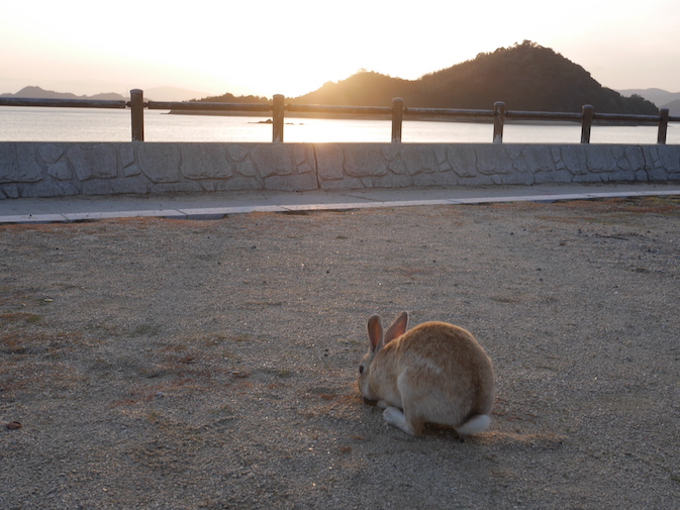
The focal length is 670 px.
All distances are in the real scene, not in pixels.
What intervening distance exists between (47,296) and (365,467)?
3.06 meters

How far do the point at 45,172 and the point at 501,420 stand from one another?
794cm

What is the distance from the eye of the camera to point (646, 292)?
537cm

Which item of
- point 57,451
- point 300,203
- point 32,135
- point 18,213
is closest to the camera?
point 57,451

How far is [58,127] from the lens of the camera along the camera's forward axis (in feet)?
145

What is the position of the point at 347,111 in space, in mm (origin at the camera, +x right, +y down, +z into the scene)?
(125, -2556, 12005)

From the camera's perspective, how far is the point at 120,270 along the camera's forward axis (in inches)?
217

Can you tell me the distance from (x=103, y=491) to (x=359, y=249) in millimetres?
4413

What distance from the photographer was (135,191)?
9.76 meters

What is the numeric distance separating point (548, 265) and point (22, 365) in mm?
4528

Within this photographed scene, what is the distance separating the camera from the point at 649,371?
3.73 metres

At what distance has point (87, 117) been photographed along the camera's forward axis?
69227 mm

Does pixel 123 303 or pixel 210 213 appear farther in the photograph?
pixel 210 213

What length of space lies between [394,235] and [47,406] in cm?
479

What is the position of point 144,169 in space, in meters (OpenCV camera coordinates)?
(-2.86, -1.26, 9.83)

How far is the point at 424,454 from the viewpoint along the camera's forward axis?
2.74 metres

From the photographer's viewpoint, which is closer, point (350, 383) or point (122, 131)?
point (350, 383)

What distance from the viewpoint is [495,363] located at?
12.4 ft

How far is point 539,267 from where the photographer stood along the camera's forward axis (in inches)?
241

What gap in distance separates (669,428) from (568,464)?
2.18 ft

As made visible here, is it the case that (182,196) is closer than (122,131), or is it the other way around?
(182,196)

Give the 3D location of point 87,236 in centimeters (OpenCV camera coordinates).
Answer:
(-252, -18, 669)

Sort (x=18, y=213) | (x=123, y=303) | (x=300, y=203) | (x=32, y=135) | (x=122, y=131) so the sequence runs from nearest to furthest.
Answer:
(x=123, y=303) → (x=18, y=213) → (x=300, y=203) → (x=32, y=135) → (x=122, y=131)
